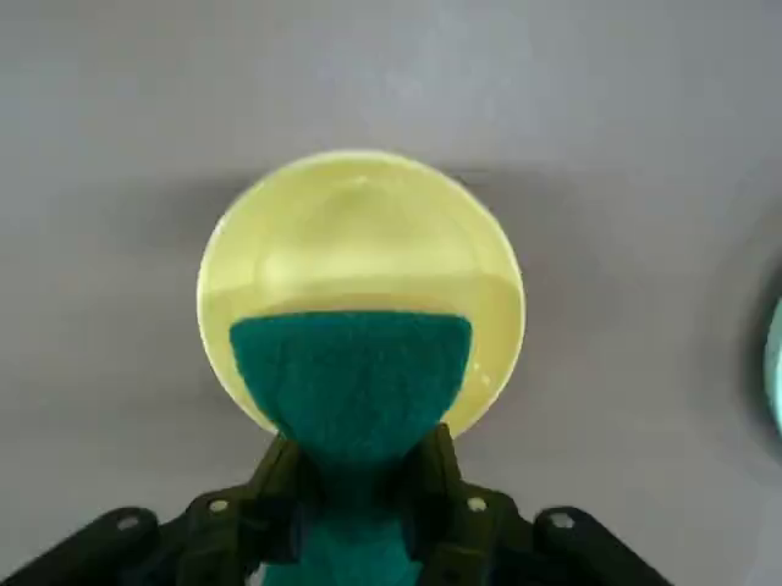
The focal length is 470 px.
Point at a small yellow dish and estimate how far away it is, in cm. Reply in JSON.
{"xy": [362, 233], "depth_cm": 20.3}
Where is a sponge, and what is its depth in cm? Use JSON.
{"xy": [350, 380], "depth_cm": 11.7}
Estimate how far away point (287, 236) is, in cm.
20.0
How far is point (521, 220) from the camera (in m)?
0.20
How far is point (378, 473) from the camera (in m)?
0.12
